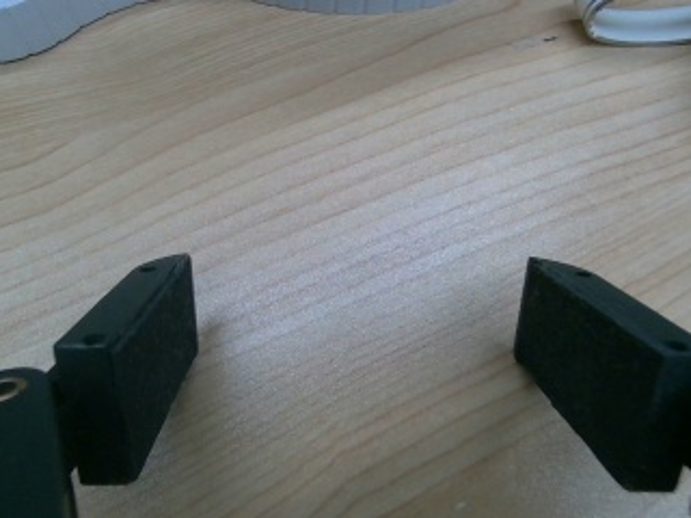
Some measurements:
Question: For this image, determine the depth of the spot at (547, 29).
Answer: About 16 cm.

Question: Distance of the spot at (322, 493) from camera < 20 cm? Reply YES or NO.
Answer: YES.

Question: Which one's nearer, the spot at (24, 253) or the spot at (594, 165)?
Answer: The spot at (24, 253).

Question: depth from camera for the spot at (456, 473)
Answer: About 9 cm.

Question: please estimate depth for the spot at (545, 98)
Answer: About 15 cm.

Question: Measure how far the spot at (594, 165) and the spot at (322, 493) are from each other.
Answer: About 11 cm.

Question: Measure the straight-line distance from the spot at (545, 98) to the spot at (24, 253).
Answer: About 15 cm.

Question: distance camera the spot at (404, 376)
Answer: About 10 cm.

